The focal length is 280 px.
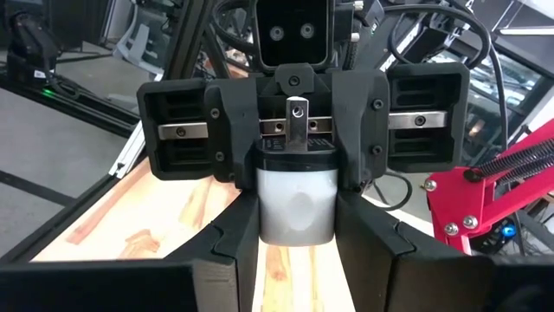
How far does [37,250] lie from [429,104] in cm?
35.7

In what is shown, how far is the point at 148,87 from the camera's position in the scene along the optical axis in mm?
162

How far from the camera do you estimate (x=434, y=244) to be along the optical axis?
0.06m

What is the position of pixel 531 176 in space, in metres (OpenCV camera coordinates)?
(0.162, 0.014, 0.176)

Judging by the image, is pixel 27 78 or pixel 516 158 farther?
pixel 27 78

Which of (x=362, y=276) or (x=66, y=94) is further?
(x=66, y=94)

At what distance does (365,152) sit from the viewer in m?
0.15

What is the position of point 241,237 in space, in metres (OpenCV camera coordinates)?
(-0.008, 0.020, 0.068)

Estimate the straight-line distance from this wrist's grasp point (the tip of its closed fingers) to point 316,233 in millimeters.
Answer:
16

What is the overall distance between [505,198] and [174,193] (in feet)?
1.28

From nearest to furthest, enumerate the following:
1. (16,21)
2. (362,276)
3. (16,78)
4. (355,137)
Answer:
(362,276), (355,137), (16,21), (16,78)

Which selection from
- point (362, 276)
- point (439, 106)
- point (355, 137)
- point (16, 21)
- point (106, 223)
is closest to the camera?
point (362, 276)

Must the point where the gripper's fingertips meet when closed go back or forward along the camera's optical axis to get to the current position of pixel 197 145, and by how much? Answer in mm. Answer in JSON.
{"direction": "forward", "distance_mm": 66}

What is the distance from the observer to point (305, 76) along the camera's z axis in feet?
0.42

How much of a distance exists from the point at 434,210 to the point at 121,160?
40.1 cm

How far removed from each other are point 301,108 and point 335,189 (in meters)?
0.03

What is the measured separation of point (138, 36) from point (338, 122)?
84.96 inches

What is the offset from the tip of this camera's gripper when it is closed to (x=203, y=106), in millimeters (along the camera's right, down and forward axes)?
(-53, -47, 55)

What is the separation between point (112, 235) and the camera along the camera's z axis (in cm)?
32.1

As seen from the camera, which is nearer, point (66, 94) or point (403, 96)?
point (403, 96)

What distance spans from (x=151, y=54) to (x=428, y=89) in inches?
79.93

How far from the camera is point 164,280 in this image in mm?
34

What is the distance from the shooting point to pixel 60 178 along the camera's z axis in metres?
1.36

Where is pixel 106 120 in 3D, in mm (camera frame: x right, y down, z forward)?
(-291, -58, 483)

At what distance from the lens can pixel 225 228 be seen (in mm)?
72

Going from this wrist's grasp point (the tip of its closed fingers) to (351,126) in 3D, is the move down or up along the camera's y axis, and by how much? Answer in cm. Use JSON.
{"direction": "up", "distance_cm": 2.9}

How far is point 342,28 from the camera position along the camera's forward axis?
0.21 metres
